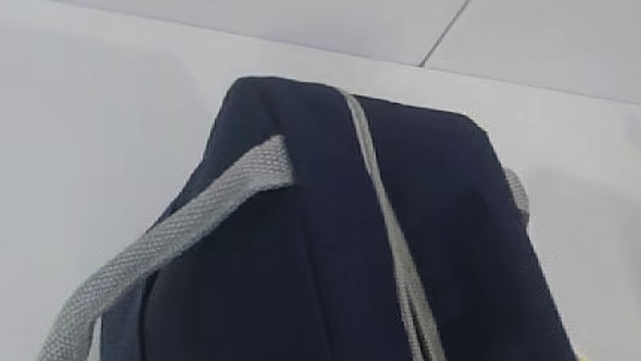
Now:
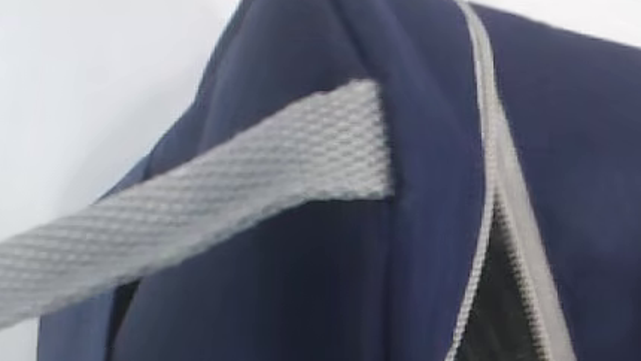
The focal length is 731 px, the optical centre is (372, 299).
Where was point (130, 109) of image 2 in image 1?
[159, 184]
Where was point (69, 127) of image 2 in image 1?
[117, 197]
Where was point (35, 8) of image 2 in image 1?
[92, 118]
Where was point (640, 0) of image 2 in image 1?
[553, 91]
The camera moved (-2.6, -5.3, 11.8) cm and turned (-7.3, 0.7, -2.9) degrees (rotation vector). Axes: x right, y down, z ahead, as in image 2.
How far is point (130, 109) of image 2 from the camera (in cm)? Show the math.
In image 1: (159, 184)
Lens distortion: small
With the camera's turn undone = (159, 184) rotated by (7.3, -0.7, 2.9) degrees = (151, 74)
Parallax in y = 74 - 109 = -35 px
Pixels from centre = 74 - 299 = -225 px
Depth = (focal length * move down - pixels from centre * move ahead) / parallax = (731 * (-5.3) - (-225) * 11.8) / (-35) = (-3874.3 - (-2655)) / (-35) = -1219.3 / (-35) = 34.8 cm
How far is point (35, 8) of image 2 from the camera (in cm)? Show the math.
In image 1: (92, 118)
Lens distortion: small
With the camera's turn undone = (92, 118) rotated by (7.3, -0.7, 2.9) degrees = (82, -1)
Parallax in x = 82 - 35 = 47 px
Pixels from centre = 82 - 372 = -290 px
Depth = (focal length * move right - pixels from centre * move ahead) / parallax = (731 * (-2.6) - (-290) * 11.8) / 47 = (-1900.6 - (-3422)) / 47 = 1521.4 / 47 = 32.4 cm
